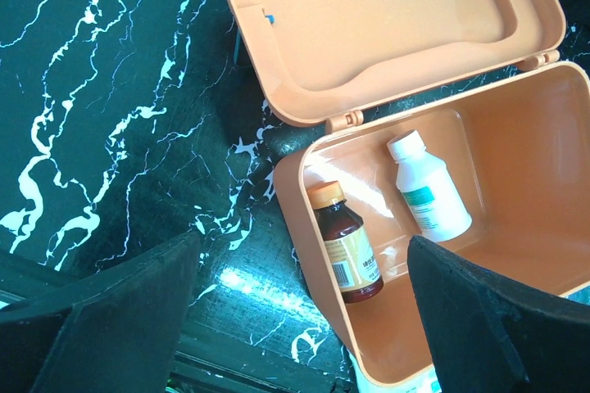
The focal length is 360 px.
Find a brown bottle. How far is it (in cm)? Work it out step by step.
Location: (346, 241)
Opposite edges: (327, 182), (366, 299)
Size in the image = sqrt((366 - 327)^2 + (299 - 182)^2) = 123 px
True size: about 10.0 cm
Depth = focal length * true size / size in the image = 360 * 10.0 / 123 = 29.3 cm
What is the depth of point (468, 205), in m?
0.361
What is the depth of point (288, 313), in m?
0.323
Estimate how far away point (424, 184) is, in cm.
29.8
